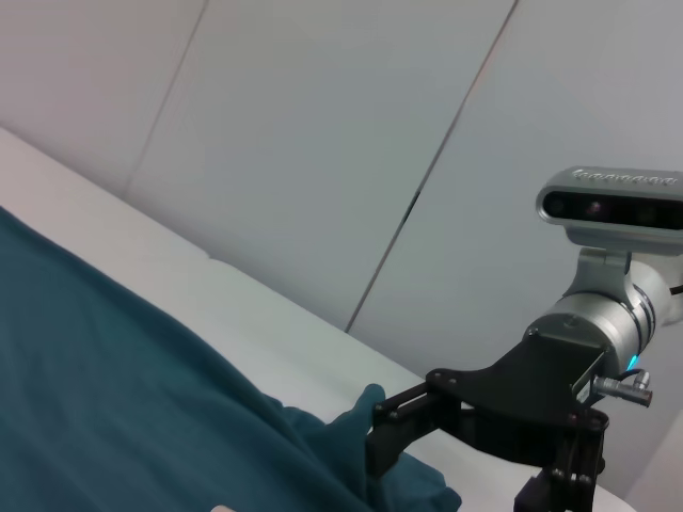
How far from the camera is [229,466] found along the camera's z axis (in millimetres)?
397

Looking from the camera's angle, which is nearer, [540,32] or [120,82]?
[540,32]

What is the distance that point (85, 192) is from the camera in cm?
87.5

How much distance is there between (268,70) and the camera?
0.888 metres

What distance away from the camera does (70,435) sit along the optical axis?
35.3 cm

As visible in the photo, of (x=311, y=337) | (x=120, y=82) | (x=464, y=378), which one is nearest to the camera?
(x=464, y=378)

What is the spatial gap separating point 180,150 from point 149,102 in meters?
0.086

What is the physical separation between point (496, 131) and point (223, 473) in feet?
1.849

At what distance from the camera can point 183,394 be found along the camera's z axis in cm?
45.7

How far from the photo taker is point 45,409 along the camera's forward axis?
0.365 meters

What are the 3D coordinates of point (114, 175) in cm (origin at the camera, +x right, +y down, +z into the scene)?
(-32.5, -12.6, 96.7)

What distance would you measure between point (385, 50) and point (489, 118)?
0.161m

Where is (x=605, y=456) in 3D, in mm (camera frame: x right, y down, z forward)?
(311, 225, 754)

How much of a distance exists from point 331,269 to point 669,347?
411 mm

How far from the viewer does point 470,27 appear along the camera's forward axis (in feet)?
2.629

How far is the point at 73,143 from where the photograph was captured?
0.985 metres

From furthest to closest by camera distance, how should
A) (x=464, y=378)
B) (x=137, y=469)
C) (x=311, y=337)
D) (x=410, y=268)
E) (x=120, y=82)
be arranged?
(x=120, y=82)
(x=410, y=268)
(x=311, y=337)
(x=137, y=469)
(x=464, y=378)

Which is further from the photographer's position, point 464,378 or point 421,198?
point 421,198

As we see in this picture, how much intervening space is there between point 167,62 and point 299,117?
219 millimetres

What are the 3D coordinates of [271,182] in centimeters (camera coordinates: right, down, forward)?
(-8.7, -10.7, 89.3)

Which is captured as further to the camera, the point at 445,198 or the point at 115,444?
the point at 445,198

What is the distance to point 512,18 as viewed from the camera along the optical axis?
2.573 ft

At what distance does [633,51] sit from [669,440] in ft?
1.442
